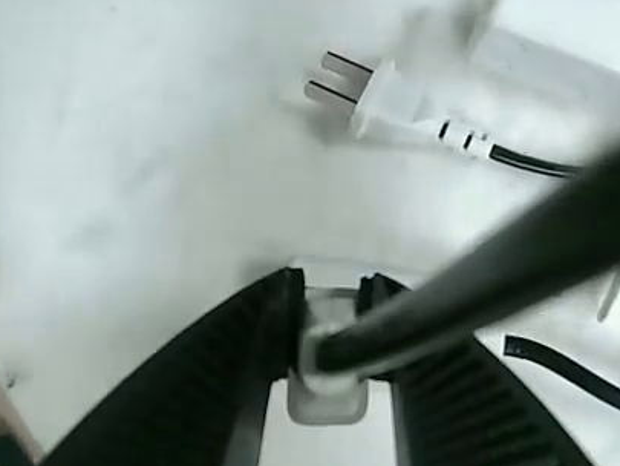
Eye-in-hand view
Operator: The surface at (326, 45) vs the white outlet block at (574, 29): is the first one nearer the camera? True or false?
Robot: false
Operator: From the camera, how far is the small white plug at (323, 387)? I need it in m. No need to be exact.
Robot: around 0.12 m
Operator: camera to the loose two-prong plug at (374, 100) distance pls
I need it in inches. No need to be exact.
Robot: around 7 in
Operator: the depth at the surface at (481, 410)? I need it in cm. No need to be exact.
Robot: around 10 cm
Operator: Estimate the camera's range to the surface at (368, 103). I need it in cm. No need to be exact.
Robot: around 18 cm
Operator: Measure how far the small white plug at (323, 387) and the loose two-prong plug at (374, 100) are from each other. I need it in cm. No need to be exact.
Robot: around 8 cm
